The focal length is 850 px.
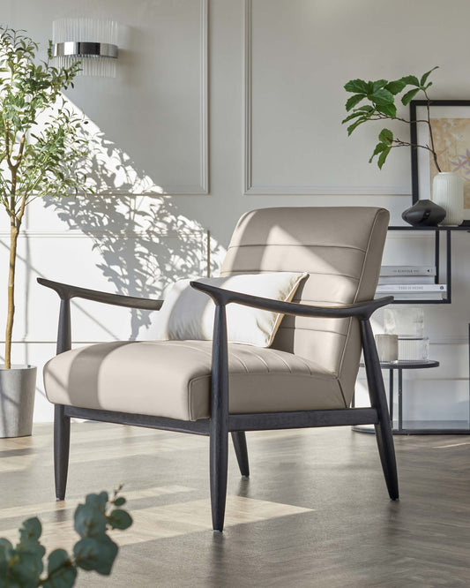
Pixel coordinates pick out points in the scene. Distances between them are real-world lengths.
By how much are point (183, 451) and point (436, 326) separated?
1663 millimetres

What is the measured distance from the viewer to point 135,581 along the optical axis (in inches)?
66.7

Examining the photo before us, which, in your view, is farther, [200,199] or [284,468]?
[200,199]

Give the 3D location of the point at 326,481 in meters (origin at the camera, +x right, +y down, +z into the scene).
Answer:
(0.30, 0.61, 2.75)

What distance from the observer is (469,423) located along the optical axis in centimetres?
421

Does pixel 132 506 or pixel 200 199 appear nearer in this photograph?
pixel 132 506

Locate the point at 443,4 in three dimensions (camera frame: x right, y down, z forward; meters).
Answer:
(1.08, -1.49, 4.39)

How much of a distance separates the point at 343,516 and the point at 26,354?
8.24ft

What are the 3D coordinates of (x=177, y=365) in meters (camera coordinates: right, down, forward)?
(-0.14, 0.18, 2.12)

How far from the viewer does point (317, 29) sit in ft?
14.4

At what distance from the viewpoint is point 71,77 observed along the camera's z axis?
3.87m

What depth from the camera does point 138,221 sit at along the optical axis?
14.3 ft

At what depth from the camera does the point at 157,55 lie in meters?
4.38

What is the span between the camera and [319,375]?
2332mm

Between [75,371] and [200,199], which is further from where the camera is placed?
[200,199]

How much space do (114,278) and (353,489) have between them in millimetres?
2117

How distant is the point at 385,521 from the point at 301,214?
1034 millimetres

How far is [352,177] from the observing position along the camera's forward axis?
4371mm

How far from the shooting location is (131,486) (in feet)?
8.80

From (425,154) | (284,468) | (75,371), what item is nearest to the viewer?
(75,371)

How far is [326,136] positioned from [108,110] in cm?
113

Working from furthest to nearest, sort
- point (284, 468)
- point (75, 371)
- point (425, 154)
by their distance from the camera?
point (425, 154)
point (284, 468)
point (75, 371)

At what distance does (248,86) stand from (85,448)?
2035 millimetres
